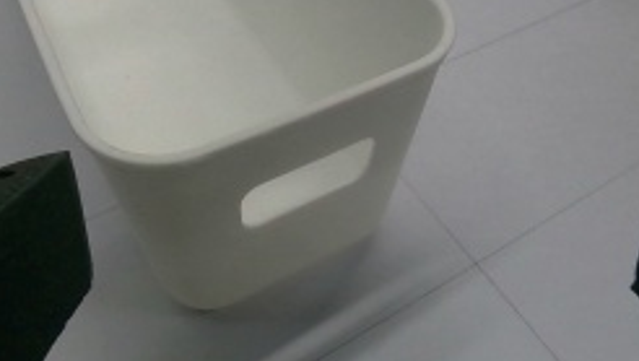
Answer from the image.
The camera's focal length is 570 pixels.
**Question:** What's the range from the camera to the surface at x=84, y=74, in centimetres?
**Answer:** 26.0

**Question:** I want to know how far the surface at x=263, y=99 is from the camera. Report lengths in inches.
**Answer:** 10.0

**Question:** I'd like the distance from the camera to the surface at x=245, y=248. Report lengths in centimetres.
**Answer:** 16.4

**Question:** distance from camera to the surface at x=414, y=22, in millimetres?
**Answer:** 161

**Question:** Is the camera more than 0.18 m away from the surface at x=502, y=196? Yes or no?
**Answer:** Yes

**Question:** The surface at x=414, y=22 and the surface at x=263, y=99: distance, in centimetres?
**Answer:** 10.7

